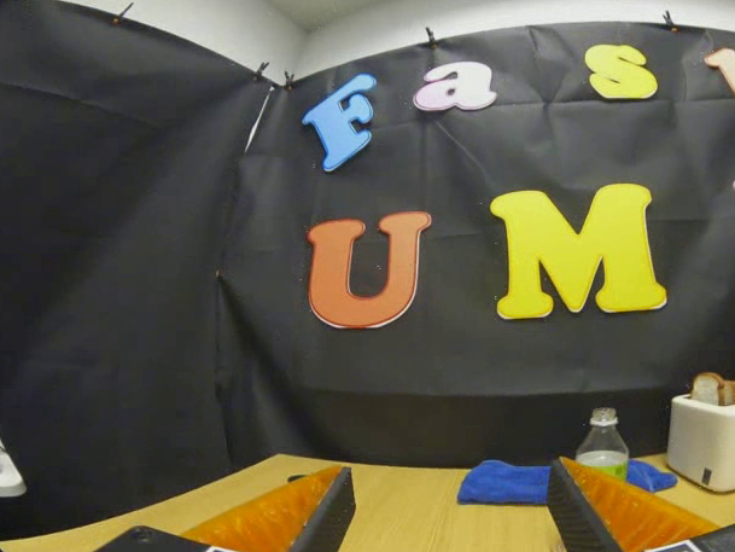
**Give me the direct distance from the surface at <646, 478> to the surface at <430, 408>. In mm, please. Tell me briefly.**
I'd say 437 millimeters.

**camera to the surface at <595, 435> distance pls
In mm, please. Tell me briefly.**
Close to 302 millimeters.

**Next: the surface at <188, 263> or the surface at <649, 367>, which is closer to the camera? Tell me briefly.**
The surface at <649, 367> is closer to the camera.

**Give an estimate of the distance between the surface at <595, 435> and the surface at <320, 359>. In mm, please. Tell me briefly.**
My estimate is 656 millimeters.

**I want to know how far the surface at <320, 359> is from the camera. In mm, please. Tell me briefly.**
866 millimeters.

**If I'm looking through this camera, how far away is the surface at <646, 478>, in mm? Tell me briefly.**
It's about 378 millimeters away.

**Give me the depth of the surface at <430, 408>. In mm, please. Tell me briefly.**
That's 713 millimeters.

